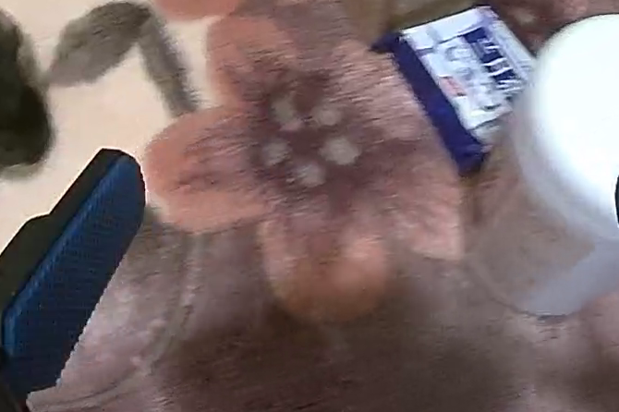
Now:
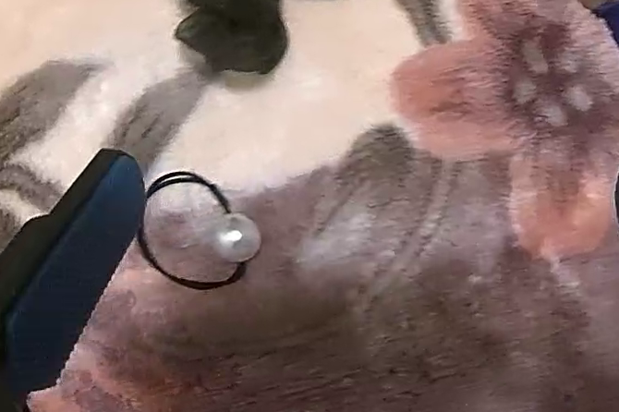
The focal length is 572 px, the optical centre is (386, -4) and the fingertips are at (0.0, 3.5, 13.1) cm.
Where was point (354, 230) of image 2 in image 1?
[122, 302]
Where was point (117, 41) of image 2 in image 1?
out of view
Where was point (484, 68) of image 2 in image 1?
[232, 134]
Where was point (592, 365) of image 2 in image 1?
out of view
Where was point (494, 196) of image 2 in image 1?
[249, 264]
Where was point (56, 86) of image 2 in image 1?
out of view
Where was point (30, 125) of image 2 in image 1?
out of view
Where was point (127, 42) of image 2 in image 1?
out of view
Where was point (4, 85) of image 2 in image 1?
out of view
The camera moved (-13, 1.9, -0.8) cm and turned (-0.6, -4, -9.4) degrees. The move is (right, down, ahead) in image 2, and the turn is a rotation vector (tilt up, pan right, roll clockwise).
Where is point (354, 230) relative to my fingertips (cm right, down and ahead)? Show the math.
Match in image 1: (122, 302)
Lens distortion: too large to triangulate
Depth by eye ≈ 26.5 cm
Right of the camera ≈ -1.6 cm
Down from the camera ≈ 11.5 cm
From the fingertips = (right, down, depth) − fingertips = (-1.6, 11.5, 26.5) − (0.0, 3.5, 13.1) = (-1.6, 8.0, 13.4) cm
Is that point where the fingertips would close? no
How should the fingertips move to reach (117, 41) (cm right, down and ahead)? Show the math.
Match in image 1: out of view, so can't triangulate
Depth by eye ≈ 27.8 cm
Right of the camera ≈ -14.2 cm
Down from the camera ≈ 2.4 cm
From the fingertips = (right, down, depth) − fingertips = (-14.2, 2.4, 27.8) − (0.0, 3.5, 13.1) = (-14.2, -1.1, 14.7) cm
Is that point where the fingertips would close? no
